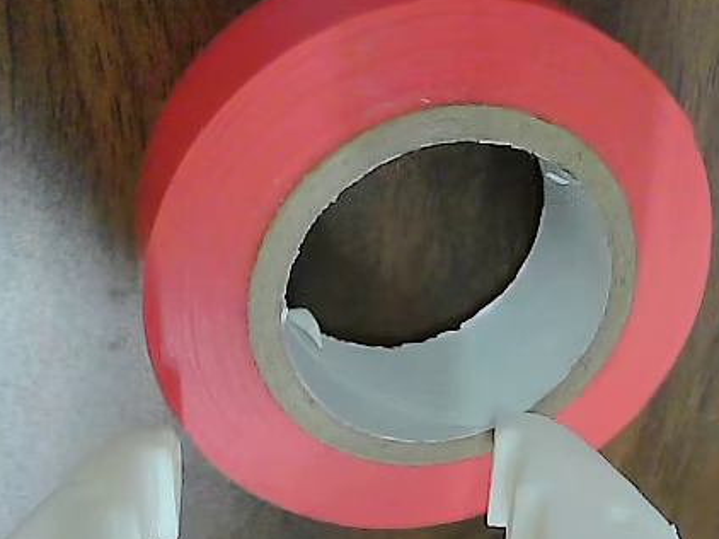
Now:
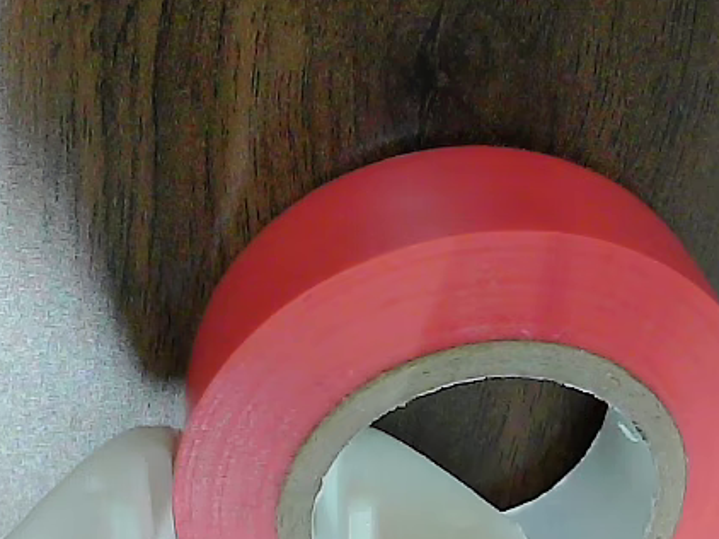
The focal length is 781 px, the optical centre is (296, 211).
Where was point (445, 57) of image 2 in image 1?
out of view
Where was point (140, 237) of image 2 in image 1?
[4, 96]
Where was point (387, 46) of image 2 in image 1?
out of view
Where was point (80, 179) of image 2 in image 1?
out of view
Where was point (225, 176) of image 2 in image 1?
[76, 22]
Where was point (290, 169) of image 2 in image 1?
[136, 7]
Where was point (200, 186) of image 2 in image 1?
[53, 36]
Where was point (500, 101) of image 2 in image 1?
out of view
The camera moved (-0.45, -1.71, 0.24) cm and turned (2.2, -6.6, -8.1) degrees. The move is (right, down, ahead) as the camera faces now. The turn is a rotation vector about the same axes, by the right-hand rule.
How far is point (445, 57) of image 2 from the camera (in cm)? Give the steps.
Same point in image 1: out of view, so can't triangulate
Depth: about 8.2 cm
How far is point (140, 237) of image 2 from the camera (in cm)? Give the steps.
Same point in image 1: (4, 96)
Lens distortion: too large to triangulate
Depth: about 8.8 cm
